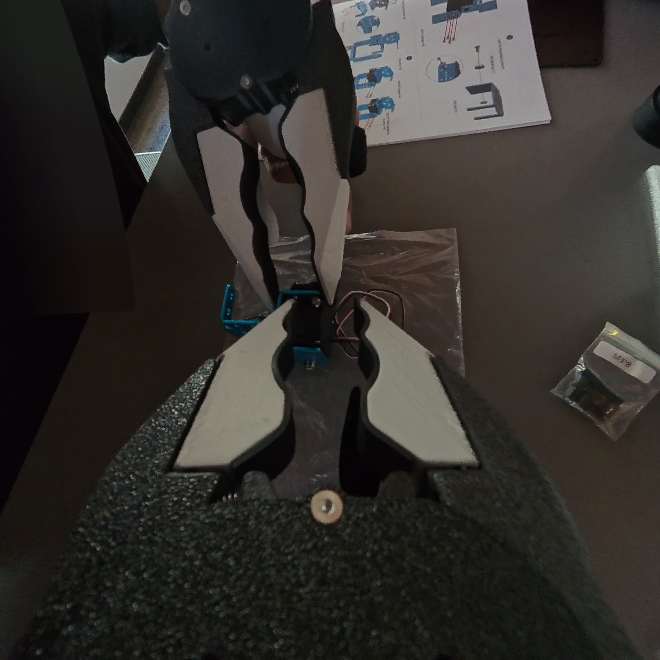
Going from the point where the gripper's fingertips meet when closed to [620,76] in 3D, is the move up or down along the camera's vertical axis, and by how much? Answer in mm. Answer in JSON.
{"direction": "up", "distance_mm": 195}

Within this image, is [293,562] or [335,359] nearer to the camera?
[293,562]

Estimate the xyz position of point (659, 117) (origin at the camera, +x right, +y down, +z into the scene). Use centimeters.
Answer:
(23.5, -15.2, 19.8)

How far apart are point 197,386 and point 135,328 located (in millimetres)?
202

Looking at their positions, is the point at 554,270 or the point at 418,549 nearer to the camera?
the point at 418,549

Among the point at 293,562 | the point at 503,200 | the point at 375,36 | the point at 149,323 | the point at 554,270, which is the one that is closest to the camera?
the point at 293,562

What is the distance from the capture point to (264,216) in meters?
0.181

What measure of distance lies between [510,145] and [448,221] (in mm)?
87

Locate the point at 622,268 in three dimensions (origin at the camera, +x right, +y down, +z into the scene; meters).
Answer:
(0.197, -0.042, 0.186)

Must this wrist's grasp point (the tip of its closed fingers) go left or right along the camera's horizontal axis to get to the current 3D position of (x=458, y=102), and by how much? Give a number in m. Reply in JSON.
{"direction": "right", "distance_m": 0.116}

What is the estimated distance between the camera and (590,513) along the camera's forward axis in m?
0.152

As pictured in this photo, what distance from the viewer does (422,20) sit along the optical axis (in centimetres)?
28.0

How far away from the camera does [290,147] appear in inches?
5.39

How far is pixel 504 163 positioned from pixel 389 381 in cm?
23.9

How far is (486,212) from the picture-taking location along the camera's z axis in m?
0.215

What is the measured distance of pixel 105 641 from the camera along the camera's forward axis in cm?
3.8

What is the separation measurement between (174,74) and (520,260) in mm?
238

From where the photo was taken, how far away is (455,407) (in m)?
0.076

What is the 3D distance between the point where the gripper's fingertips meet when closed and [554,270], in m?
0.166

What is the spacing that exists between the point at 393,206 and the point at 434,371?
0.604ft

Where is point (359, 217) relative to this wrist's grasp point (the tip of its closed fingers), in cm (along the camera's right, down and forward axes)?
(2.6, -8.0, 8.1)

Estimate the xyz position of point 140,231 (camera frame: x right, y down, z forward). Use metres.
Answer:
(-0.184, -0.096, 0.269)

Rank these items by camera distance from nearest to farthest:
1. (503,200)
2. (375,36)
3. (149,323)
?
(503,200), (149,323), (375,36)

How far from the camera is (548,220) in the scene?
0.205 m

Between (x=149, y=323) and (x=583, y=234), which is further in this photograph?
(x=149, y=323)

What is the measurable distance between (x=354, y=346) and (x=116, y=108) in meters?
2.071

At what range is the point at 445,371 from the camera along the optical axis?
0.088m
